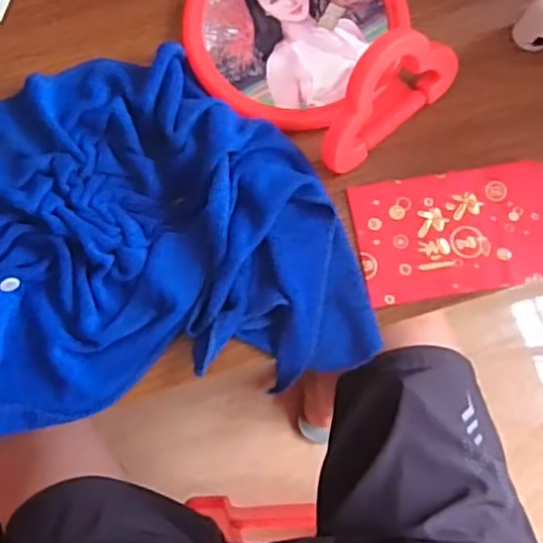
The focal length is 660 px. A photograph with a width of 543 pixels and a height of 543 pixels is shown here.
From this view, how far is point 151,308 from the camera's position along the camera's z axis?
0.409 m

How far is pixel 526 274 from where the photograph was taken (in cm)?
43.2

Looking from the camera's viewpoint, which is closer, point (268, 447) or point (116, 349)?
point (116, 349)

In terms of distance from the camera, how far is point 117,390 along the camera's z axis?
407 mm

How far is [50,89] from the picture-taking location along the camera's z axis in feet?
1.393

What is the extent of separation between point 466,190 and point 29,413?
0.310 meters

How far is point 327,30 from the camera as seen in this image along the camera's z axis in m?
0.449

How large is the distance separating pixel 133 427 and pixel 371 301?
2.443 ft

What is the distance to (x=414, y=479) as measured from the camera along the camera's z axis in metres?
0.573

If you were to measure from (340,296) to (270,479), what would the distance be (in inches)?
29.21

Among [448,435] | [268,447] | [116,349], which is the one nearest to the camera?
[116,349]

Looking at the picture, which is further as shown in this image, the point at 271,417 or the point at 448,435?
the point at 271,417

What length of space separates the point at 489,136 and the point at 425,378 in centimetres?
24.5

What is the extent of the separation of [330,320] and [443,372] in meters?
0.245

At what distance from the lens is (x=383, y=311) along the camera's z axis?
16.76 inches

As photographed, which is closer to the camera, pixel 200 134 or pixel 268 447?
pixel 200 134

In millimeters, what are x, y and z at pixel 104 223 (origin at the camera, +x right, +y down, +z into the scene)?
(-106, -31, 407)

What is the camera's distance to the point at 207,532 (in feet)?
2.295

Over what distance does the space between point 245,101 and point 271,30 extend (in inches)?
2.23

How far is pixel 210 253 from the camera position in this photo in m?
0.407

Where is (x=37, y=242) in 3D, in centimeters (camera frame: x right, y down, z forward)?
(-14.9, -1.9, 40.6)

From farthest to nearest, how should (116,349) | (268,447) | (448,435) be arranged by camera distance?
(268,447)
(448,435)
(116,349)

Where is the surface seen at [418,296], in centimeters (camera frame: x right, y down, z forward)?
(9.1, 1.5, 42.5)
